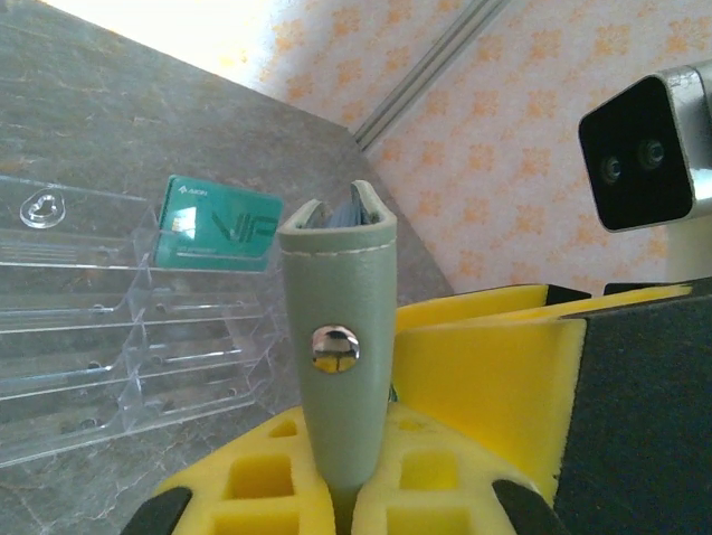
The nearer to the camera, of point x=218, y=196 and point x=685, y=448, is point x=685, y=448.
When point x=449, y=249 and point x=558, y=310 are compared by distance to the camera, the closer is point x=558, y=310.
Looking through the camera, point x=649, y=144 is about 0.127 metres away.
